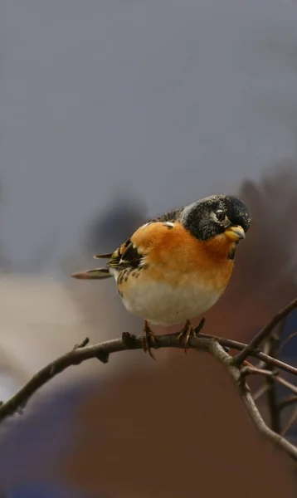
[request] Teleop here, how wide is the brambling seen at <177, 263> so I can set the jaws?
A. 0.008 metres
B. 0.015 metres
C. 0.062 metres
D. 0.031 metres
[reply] C. 0.062 metres
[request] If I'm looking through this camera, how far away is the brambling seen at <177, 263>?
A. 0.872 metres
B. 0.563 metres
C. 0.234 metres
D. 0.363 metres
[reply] B. 0.563 metres
